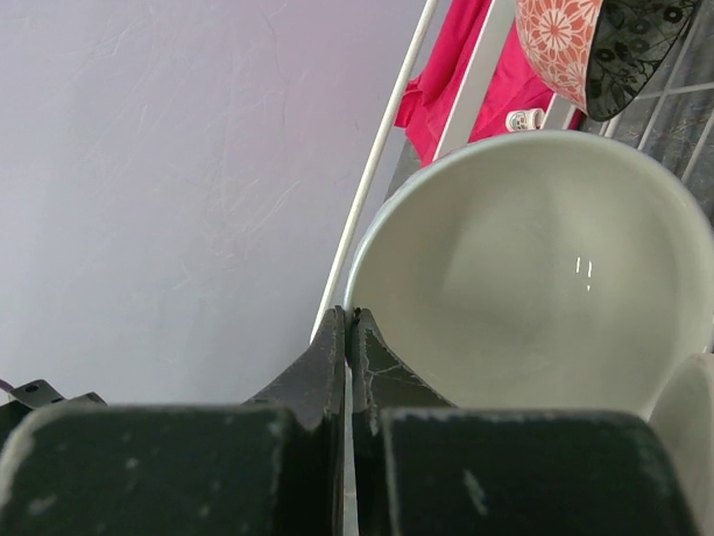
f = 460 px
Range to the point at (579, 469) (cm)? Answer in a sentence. The distance between the lens and the point at (579, 469) is 3.1 cm.
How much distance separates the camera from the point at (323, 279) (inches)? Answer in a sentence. In this image, the depth of the point at (323, 279) is roughly 26.0 in.
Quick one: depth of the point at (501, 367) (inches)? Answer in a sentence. The point at (501, 367) appears at a camera distance of 6.5 in.
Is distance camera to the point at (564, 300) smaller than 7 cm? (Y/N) N
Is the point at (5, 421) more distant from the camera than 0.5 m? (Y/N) N
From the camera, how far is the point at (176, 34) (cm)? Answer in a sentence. The camera sees the point at (176, 34) at a depth of 53.4 cm.
